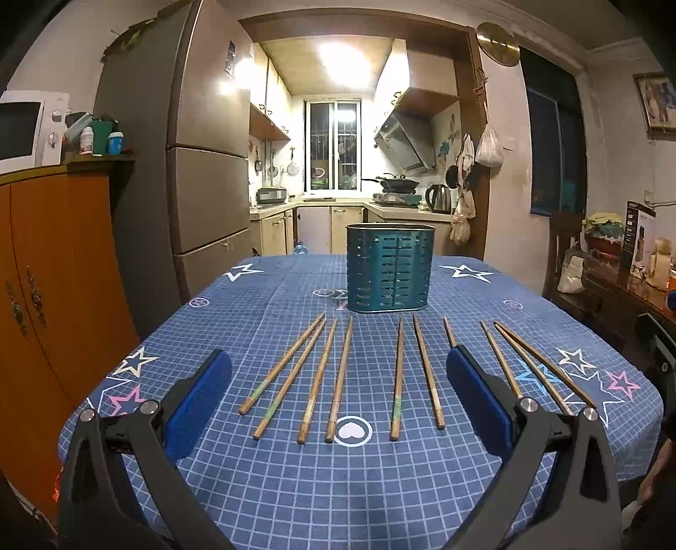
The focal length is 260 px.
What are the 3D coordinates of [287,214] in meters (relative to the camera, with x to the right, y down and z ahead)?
(-0.496, -0.624, 2.414)

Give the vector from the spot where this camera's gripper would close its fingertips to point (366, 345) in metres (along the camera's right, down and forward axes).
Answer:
(0.036, 0.053, 0.206)

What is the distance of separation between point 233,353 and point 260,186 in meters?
3.189

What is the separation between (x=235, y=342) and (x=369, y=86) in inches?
134.46

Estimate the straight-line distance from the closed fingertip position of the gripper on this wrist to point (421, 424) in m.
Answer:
0.144

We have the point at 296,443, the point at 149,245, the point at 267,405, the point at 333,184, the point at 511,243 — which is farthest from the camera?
the point at 333,184

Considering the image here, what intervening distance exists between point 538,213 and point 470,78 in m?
0.969

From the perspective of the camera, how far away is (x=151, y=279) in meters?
0.740

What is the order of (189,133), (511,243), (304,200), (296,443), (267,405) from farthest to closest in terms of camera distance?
(304,200) > (511,243) > (189,133) > (267,405) > (296,443)

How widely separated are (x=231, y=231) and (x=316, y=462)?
40.21 inches

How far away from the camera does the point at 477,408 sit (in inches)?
3.11

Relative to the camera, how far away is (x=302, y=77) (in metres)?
2.301

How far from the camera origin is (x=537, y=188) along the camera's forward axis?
1279 millimetres

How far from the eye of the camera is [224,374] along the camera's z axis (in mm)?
106

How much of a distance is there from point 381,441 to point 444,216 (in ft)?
5.363

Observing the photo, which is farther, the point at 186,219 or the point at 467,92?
the point at 467,92

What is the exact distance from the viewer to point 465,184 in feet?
4.433

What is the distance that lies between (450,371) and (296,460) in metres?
0.148

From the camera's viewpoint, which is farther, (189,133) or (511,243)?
(511,243)

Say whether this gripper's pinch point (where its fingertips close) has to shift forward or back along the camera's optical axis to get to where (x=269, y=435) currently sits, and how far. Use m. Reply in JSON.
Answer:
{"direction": "forward", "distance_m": 0.064}

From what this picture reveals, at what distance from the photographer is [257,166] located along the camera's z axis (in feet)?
9.526

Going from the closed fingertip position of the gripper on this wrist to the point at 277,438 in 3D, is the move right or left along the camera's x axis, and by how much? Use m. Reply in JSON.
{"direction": "left", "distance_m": 0.054}

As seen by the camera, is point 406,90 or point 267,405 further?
point 406,90

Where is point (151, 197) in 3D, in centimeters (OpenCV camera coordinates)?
(-61.3, -26.8, 65.4)

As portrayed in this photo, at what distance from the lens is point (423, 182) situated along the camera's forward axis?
2.328 meters

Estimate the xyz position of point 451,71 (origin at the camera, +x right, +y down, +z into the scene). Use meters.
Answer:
(0.782, -1.448, 1.239)

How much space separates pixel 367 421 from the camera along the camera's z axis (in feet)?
0.702
